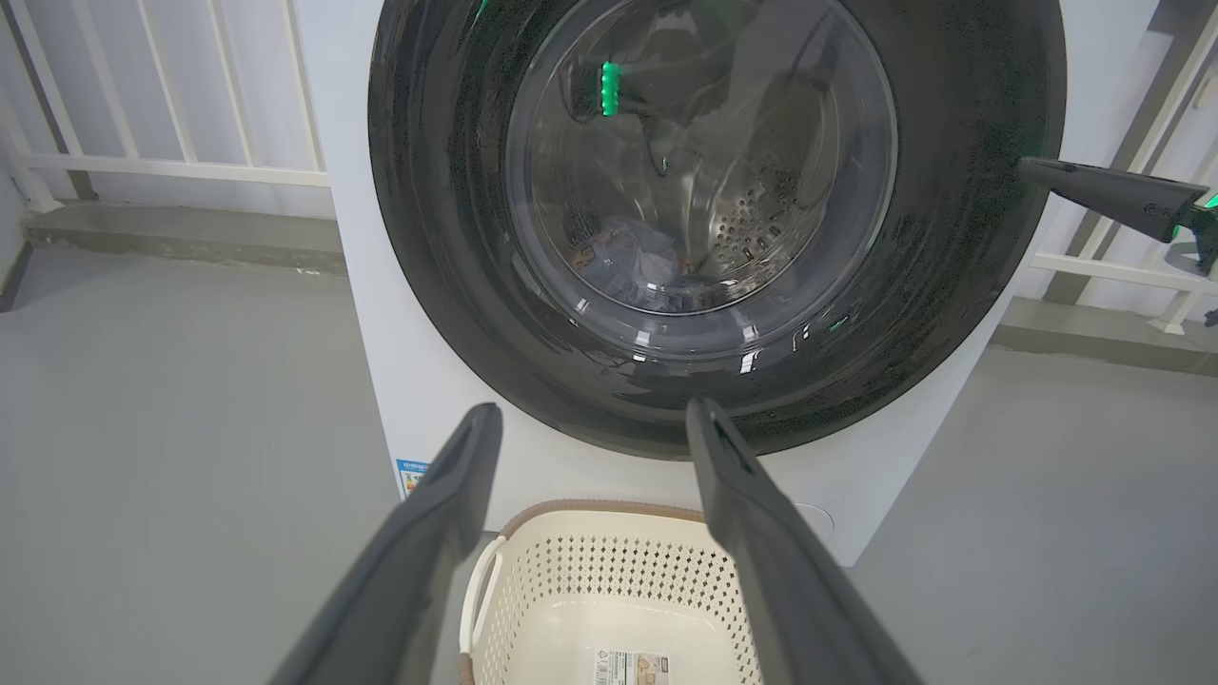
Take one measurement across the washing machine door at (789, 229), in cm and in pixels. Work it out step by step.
True size ≈ 44.1 cm
Edges: (387, 229), (1033, 229)
Apparent size = 1033 - 387 = 646 px
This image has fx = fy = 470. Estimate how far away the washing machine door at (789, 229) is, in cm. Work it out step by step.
Depth = focal length * true size / apparent size = 470 * 44.1 / 646 = 32.1 cm
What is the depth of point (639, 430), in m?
0.419
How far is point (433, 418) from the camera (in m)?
0.480
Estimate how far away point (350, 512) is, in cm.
60.7
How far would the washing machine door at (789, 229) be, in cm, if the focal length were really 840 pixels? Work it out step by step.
Depth = focal length * true size / apparent size = 840 * 44.1 / 646 = 57.3 cm
